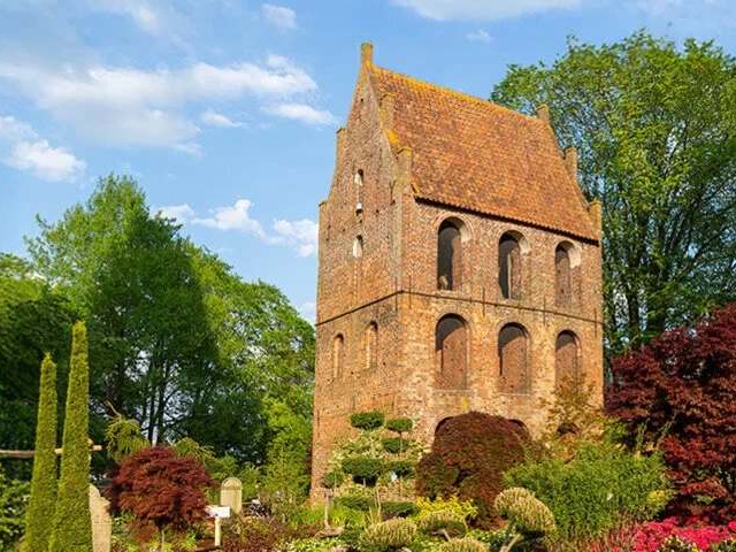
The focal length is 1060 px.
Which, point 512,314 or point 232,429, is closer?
point 512,314

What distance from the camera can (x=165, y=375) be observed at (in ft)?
135

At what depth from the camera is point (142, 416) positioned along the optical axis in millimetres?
41826

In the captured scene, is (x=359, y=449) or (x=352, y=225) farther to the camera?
(x=352, y=225)

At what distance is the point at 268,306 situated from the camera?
44.2m

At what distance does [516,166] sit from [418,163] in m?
3.62

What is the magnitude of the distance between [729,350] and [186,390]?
28.9m

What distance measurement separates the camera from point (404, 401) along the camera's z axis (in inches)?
981

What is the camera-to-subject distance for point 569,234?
93.9ft

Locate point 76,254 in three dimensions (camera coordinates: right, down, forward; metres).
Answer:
(-10.69, -0.79, 41.59)

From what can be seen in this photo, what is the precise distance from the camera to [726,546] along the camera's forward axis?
12.6 m

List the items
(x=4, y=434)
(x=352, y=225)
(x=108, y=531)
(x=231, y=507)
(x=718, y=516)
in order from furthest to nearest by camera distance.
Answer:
(x=4, y=434) > (x=352, y=225) > (x=231, y=507) > (x=108, y=531) > (x=718, y=516)

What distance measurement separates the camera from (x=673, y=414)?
15.3m

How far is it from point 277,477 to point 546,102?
14.5 m

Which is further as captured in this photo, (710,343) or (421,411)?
(421,411)

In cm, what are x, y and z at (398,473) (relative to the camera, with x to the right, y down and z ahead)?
(68, 428, 2306)

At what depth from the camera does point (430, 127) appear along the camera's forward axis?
2832 cm

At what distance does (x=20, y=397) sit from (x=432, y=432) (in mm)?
18171

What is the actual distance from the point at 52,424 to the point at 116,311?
73.1 feet

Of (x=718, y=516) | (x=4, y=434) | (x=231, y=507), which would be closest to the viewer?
(x=718, y=516)

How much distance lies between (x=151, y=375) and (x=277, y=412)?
185 inches

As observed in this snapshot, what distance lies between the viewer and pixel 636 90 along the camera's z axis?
31964 millimetres

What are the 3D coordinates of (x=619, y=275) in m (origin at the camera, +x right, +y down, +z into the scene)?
(7.95, -0.02, 32.78)
